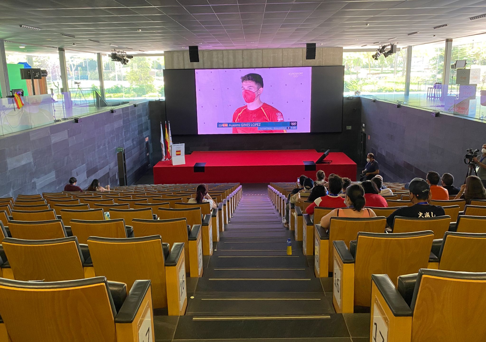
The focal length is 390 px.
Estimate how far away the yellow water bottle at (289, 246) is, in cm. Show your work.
Opposite edges: (289, 238), (289, 255)
True size ≈ 21.3 cm
Size in pixels = 255 − 238 = 17 px
Depth = focal length × true size / size in pixels = 390 × 21.3 / 17 = 488.6 cm
